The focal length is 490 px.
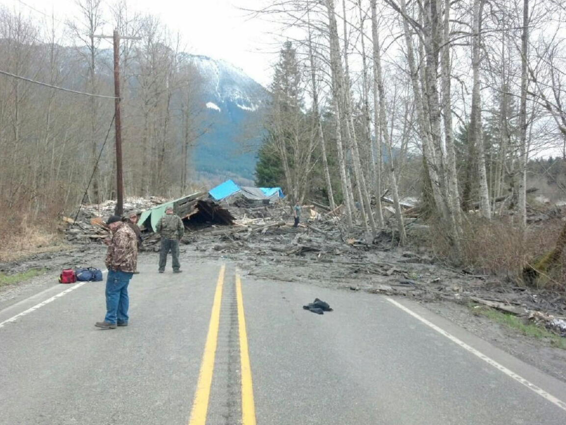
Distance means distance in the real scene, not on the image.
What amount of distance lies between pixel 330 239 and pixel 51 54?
68.9 feet

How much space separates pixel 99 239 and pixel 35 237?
9.48ft

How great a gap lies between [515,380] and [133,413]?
4124mm

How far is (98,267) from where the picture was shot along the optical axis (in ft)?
47.8

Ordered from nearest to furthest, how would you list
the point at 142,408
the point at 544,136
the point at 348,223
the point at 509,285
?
the point at 142,408 < the point at 509,285 < the point at 544,136 < the point at 348,223

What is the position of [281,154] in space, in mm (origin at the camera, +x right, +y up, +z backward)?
(-125, 4790, -41025)

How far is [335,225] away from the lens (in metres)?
30.1

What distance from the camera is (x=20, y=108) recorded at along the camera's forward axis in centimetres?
2531

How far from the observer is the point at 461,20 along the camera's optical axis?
15081mm

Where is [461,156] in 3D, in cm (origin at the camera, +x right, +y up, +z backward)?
(1019, 322, -2844)

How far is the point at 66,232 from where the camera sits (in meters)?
24.2

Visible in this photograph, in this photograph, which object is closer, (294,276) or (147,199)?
(294,276)

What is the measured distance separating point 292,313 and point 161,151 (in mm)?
47981

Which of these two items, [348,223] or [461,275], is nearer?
[461,275]

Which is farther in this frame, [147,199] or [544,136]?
[147,199]

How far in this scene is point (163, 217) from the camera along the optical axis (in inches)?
551

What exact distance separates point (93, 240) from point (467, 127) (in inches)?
728

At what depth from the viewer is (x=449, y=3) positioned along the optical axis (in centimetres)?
1469

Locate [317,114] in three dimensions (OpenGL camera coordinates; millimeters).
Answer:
(2498, 6989, -35485)

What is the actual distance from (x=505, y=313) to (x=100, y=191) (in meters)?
42.0

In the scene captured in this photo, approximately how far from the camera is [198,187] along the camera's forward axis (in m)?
63.6

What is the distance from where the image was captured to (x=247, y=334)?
7.00 metres

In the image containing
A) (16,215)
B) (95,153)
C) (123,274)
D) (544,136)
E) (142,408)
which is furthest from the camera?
(95,153)
